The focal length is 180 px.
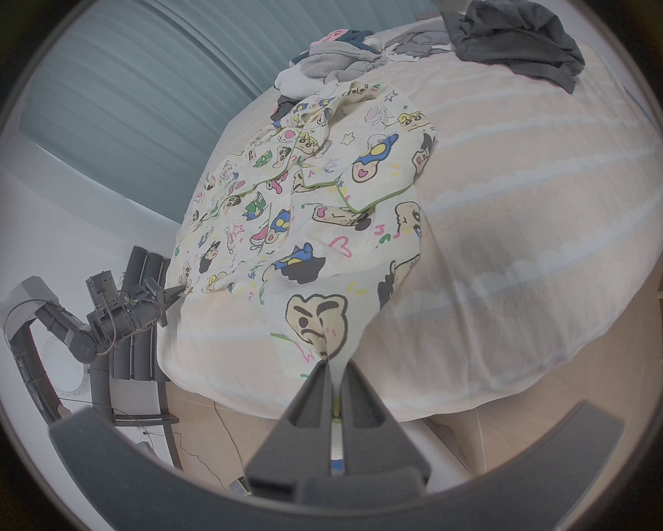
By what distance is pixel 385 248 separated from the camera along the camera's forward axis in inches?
5.20

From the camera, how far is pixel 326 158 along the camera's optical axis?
0.218 metres

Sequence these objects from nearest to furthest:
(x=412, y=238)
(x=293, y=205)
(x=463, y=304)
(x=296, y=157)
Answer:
(x=463, y=304), (x=412, y=238), (x=293, y=205), (x=296, y=157)

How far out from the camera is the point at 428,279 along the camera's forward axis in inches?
4.84

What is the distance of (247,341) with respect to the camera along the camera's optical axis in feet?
0.610

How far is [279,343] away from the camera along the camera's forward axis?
163 mm

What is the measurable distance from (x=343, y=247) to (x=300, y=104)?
0.380 meters

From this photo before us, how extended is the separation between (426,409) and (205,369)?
29.3cm

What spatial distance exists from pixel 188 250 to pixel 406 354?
492 millimetres

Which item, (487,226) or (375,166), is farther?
(375,166)

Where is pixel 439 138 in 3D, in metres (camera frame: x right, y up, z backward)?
(0.120, 0.140, -0.154)

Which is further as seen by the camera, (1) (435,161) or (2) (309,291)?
(1) (435,161)

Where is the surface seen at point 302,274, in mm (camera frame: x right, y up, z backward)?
(-24, -7, -146)

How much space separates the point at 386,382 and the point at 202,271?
326mm

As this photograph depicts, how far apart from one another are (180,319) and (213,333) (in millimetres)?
150

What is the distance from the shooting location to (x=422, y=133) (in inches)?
5.84

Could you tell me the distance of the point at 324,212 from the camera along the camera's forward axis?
17.4 centimetres

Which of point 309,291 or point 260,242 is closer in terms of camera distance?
point 309,291

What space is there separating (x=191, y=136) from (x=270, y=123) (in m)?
1.309

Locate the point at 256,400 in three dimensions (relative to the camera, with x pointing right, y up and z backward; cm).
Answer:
(-9.1, -16.3, -17.6)

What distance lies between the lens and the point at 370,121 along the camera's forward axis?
199 mm

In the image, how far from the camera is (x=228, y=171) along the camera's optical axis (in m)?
0.386

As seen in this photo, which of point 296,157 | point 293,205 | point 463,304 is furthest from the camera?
point 296,157
